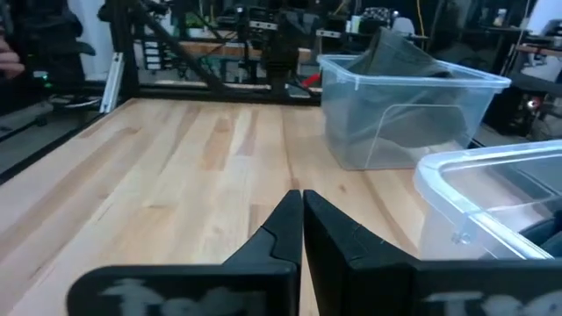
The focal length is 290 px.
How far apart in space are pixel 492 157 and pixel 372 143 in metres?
0.260

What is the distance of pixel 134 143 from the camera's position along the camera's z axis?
488 millimetres

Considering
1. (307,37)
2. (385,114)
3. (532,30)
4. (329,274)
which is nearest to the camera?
(329,274)

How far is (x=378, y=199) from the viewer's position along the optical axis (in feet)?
1.286

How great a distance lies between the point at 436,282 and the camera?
0.113 ft

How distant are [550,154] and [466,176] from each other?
7.3 centimetres

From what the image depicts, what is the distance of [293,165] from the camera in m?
0.460

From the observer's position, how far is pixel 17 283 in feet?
0.827

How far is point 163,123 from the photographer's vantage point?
575 millimetres

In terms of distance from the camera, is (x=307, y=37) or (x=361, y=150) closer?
(x=361, y=150)

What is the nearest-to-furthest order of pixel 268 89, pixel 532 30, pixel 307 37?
pixel 307 37 → pixel 268 89 → pixel 532 30

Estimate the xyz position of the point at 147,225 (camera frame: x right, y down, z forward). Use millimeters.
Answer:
(-149, 75, 321)

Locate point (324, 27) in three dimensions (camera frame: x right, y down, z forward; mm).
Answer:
(85, -245, 534)

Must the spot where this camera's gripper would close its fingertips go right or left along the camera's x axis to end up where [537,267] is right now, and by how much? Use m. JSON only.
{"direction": "right", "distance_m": 0.021}

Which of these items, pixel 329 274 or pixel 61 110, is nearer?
pixel 329 274

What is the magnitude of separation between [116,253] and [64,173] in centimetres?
19.3

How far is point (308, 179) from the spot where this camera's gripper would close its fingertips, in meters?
0.318

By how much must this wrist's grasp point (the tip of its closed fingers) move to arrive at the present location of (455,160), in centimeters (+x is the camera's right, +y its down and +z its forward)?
(9.6, -1.7, 6.3)

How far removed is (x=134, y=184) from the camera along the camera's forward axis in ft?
1.256

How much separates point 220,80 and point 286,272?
28.52 inches

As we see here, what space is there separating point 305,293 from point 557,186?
0.212 m

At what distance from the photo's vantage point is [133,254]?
11.21 inches

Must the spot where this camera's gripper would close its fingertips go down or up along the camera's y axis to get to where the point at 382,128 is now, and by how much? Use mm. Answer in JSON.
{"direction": "up", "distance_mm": 63}

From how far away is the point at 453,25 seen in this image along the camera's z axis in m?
4.185

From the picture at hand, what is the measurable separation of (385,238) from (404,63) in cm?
32.8

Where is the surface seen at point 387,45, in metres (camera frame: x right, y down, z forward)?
(0.191, -0.199, 0.501)

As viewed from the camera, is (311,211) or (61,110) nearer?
(311,211)
